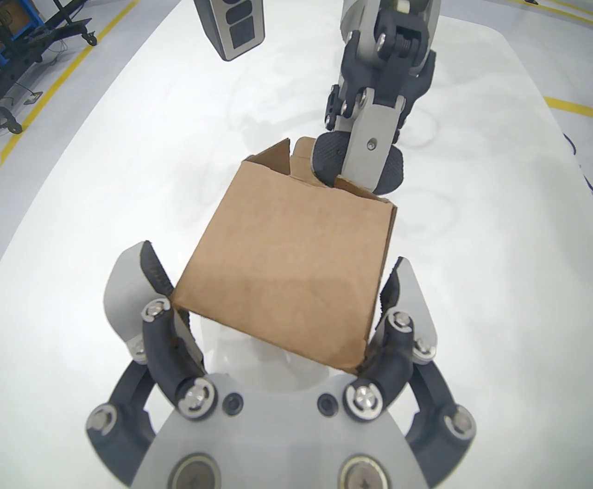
The brown cardboard carton at 287,262 is approximately 7.7 centimetres in width.
By my estimate, the brown cardboard carton at 287,262 is 9.0 centimetres from the camera.
